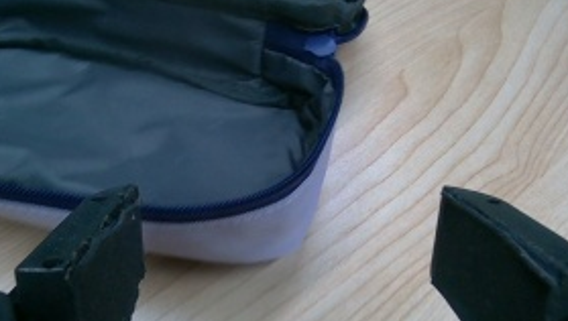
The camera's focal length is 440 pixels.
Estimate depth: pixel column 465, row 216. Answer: About 9.0 cm.
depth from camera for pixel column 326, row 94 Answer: Roughly 19.1 cm.
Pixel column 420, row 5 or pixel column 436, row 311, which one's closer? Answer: pixel column 436, row 311
